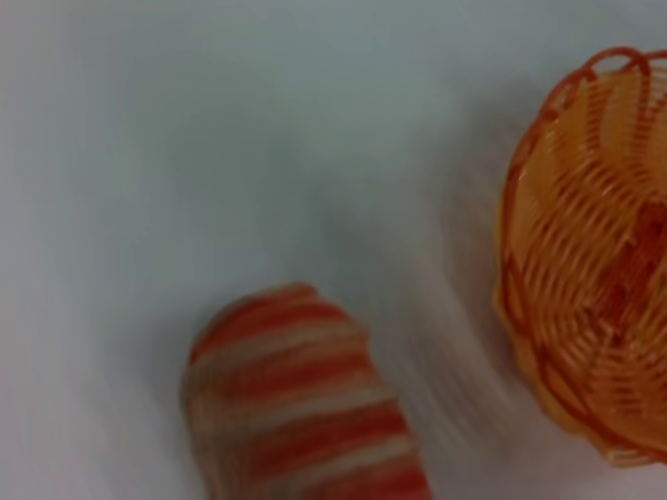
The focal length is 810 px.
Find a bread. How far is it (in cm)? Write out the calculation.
Pixel: (302, 407)
Edges: (191, 438), (384, 385)
Size in pixels = √((384 - 191)² + (438 - 385)²) = 200 px
Real size ≈ 5.7 cm
Distance from the camera = focal length × real size / size in pixels = 810 × 5.7 / 200 = 23.1 cm
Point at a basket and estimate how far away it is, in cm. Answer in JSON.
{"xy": [610, 287], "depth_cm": 29.7}
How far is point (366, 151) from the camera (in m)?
0.316
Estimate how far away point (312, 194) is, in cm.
29.8
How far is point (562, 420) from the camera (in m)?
0.242
